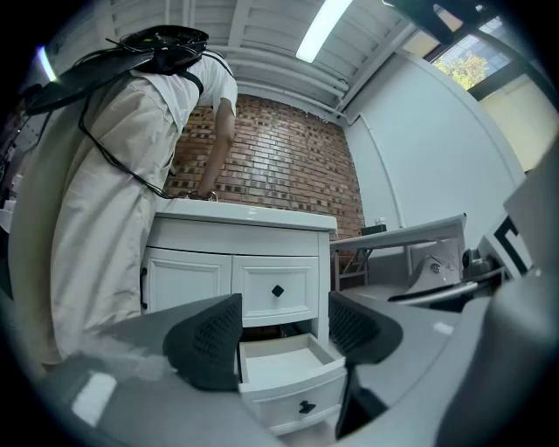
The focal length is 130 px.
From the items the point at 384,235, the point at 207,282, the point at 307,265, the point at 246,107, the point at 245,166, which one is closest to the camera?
the point at 207,282

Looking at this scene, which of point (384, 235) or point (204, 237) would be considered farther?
point (384, 235)

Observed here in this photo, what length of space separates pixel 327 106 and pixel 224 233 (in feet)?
6.618

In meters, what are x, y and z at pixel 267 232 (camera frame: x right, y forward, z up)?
(-0.046, 0.414, -0.023)

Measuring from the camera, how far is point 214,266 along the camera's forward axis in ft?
1.124

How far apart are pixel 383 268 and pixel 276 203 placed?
1.045 meters

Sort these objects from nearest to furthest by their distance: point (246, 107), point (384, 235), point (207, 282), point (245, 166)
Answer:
point (207, 282) → point (384, 235) → point (245, 166) → point (246, 107)

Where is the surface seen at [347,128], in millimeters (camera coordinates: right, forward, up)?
(873, 1435, 1305)

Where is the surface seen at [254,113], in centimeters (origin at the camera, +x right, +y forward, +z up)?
(-28.8, 111.8, 117.8)

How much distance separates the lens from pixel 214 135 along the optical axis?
3.063 feet

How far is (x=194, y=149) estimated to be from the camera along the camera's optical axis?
85.9 cm

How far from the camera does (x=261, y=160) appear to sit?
1.008 metres

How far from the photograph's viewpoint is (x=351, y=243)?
663 mm

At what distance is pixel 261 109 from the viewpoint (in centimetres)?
115.9

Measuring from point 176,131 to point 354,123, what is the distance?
1.908 metres

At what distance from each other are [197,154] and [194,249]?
0.921m

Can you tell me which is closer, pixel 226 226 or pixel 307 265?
pixel 226 226

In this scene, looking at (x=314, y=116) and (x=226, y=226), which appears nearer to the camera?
(x=226, y=226)

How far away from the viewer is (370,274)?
1039 millimetres

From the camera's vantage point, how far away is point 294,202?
3.297ft

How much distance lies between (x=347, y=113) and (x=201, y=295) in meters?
2.360

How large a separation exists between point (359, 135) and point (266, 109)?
1108 millimetres

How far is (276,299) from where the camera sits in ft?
1.237
